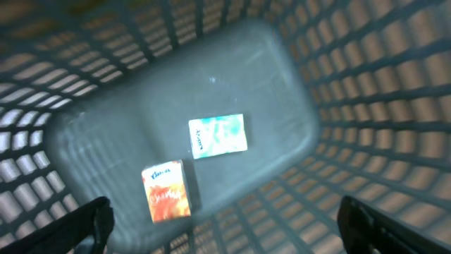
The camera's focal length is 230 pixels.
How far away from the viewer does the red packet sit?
~303 millimetres.
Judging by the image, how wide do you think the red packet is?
~53 millimetres.
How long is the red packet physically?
~76 millimetres.
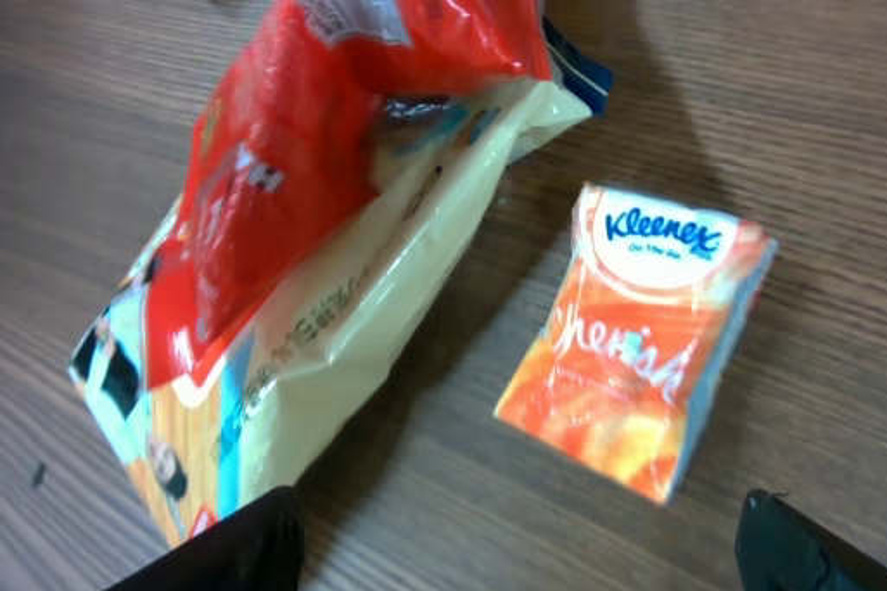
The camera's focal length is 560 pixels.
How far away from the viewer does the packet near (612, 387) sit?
~141 millimetres.
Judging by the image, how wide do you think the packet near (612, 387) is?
~48 millimetres.
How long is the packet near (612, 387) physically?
~71 millimetres.
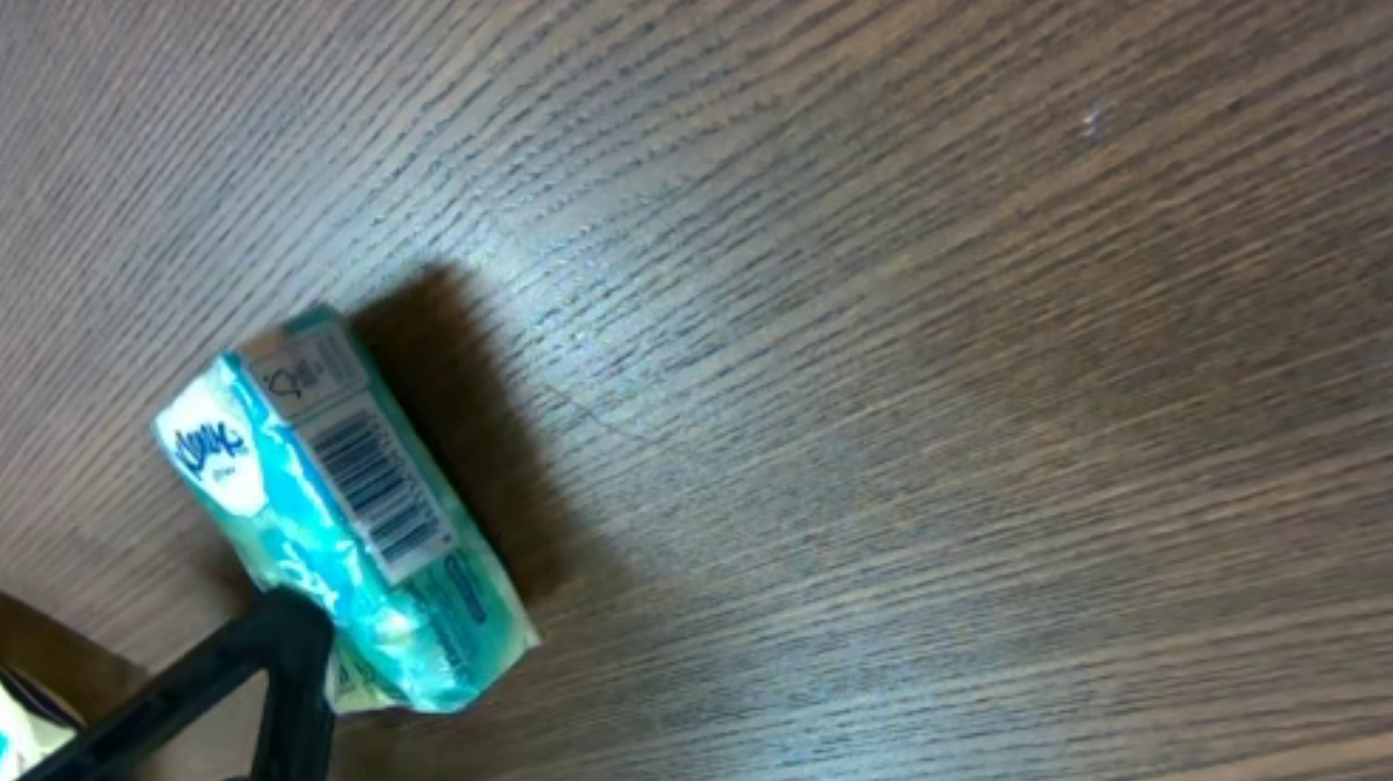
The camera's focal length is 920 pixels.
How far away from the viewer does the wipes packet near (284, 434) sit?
~149 millimetres.
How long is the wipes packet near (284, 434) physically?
~71 millimetres.
